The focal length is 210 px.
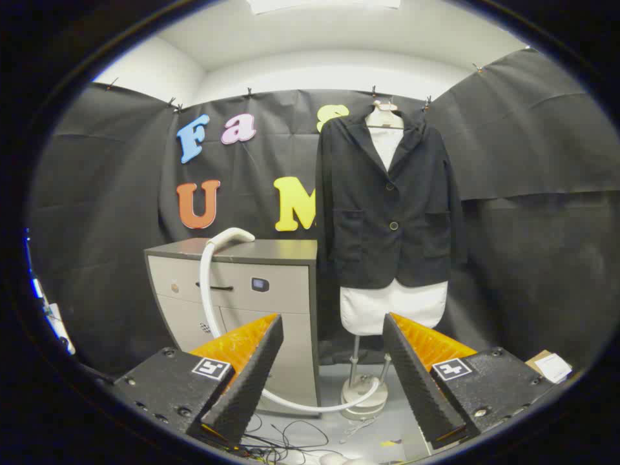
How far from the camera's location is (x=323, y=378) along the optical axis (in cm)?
87.3

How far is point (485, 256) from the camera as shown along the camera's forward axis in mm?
621

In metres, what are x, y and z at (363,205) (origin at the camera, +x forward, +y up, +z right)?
(0.546, 0.086, 0.144)

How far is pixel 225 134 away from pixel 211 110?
1.053 feet

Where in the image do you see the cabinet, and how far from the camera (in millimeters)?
(241, 290), 478 millimeters

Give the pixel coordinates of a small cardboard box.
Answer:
(548, 367)

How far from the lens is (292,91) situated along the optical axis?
969mm

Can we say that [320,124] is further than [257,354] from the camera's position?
Yes

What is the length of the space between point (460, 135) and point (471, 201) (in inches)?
15.44

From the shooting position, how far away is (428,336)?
0.097 meters

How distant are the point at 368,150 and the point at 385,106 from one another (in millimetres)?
274

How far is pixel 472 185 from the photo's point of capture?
672mm

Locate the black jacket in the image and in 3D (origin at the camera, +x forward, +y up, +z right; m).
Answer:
(389,200), at (0.539, 0.103, 0.216)

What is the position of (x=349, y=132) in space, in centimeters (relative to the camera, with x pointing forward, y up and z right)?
(55.7, 34.9, 10.8)

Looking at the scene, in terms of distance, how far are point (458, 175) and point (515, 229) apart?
422 millimetres

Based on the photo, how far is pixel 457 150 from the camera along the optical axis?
0.742 m

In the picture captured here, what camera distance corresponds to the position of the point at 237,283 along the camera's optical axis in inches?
18.78

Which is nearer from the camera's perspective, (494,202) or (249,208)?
(494,202)

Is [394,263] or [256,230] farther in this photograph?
[256,230]

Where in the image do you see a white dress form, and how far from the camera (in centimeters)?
[394,307], 50.6 centimeters

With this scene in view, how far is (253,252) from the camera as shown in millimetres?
536
